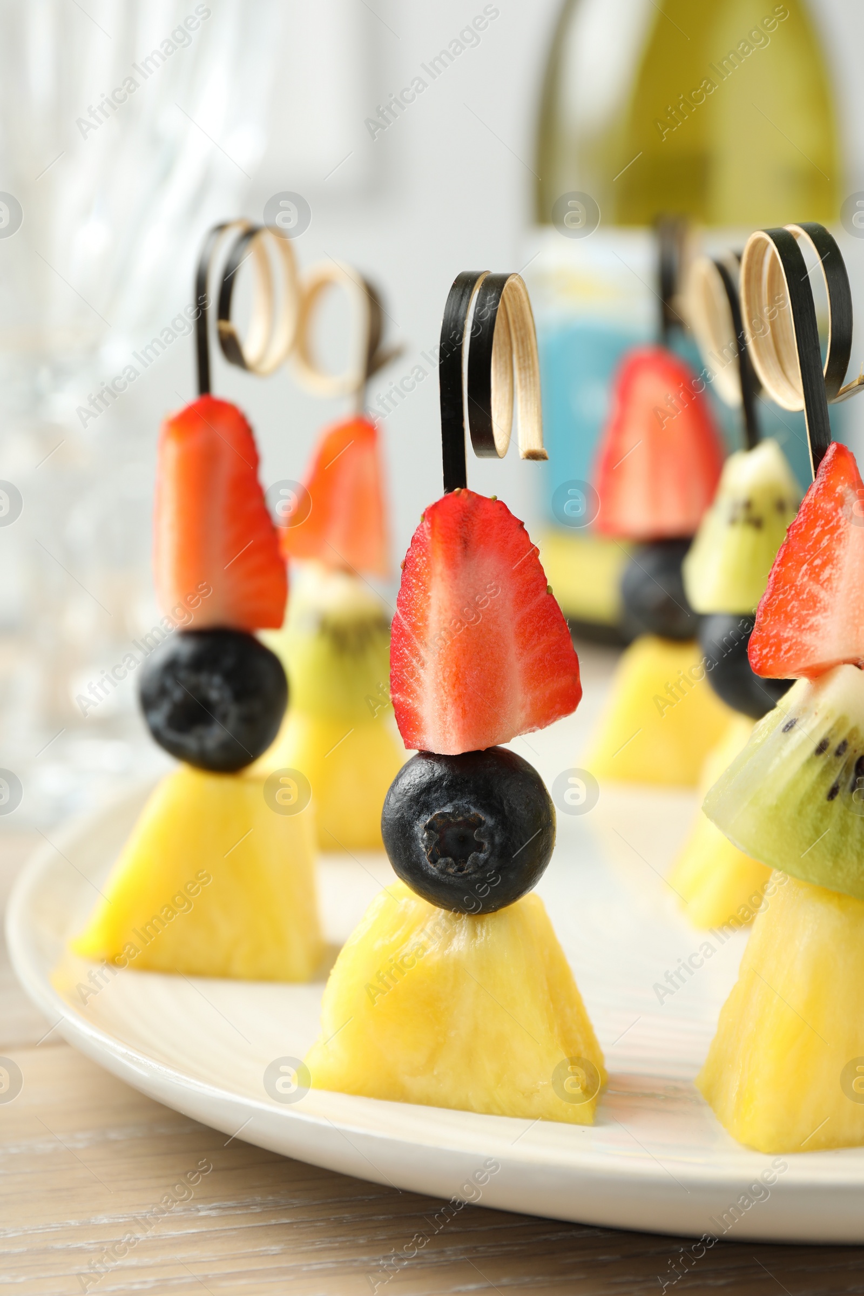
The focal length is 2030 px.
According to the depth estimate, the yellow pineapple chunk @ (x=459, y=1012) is 21 centimetres from the camera.
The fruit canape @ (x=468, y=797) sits 21 centimetres from the camera.
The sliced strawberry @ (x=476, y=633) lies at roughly 21 centimetres from the camera.
